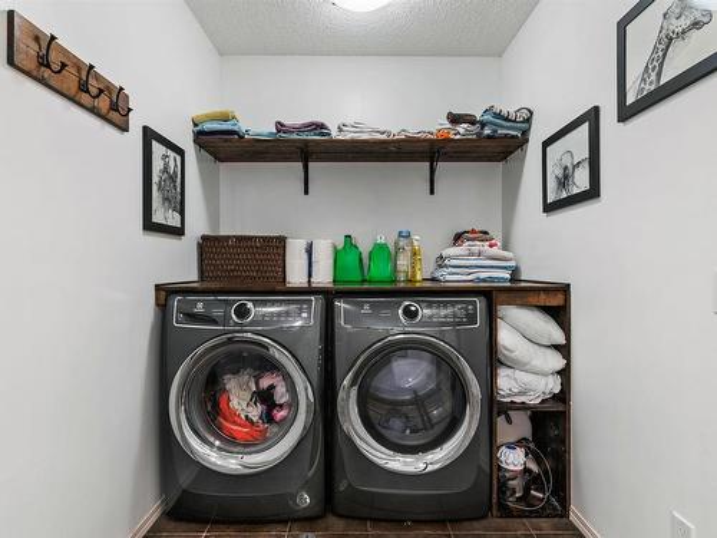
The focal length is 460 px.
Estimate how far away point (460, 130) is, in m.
2.46
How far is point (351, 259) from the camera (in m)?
2.68
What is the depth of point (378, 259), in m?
2.69
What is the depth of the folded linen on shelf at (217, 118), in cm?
237.3
